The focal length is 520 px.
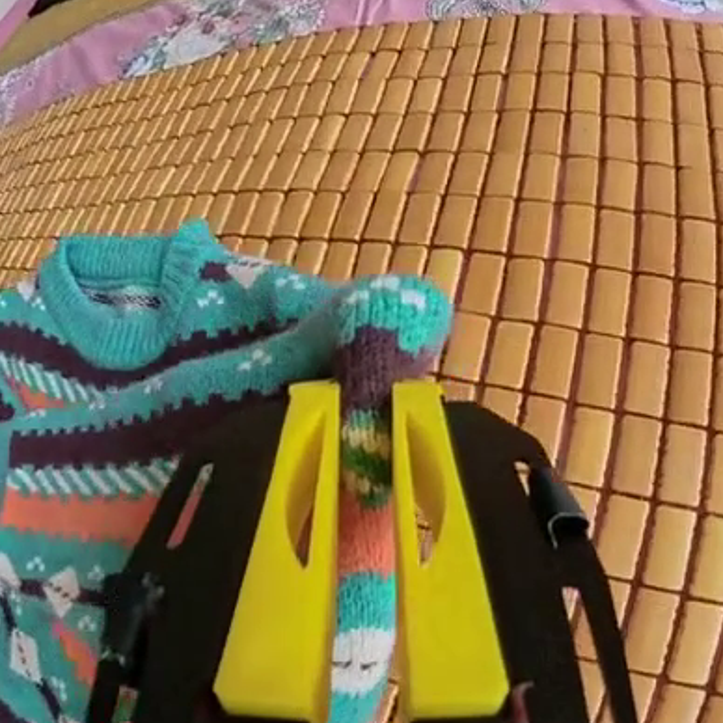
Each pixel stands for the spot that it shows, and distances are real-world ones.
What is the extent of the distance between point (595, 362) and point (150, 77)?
61.4 centimetres

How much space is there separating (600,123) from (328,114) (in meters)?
0.218

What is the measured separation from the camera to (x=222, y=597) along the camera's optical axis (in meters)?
0.069

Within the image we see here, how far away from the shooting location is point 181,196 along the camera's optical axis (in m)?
0.442

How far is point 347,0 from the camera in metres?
0.482

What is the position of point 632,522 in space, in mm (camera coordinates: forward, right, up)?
(232, 135, -79)

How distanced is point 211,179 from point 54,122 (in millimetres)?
424

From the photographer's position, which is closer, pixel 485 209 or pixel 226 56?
pixel 485 209

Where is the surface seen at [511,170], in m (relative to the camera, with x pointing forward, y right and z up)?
(0.329, 0.100, 0.128)

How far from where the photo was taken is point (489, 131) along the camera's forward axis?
13.75 inches

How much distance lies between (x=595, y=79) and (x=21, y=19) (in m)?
1.478

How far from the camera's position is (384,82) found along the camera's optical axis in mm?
408

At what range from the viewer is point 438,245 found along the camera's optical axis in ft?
1.075

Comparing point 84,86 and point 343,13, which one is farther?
point 84,86

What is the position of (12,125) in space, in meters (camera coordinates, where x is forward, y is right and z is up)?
(0.730, -0.596, 0.408)

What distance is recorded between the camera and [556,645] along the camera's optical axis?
0.061m

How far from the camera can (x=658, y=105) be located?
1.014ft

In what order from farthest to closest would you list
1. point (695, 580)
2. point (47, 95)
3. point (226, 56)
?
point (47, 95) > point (226, 56) > point (695, 580)

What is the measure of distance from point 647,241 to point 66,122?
73.1 cm

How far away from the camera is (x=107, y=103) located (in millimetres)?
595

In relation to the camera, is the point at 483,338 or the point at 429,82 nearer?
the point at 483,338

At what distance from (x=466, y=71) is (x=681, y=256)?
22.7 centimetres

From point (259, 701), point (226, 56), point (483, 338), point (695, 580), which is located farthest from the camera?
point (226, 56)
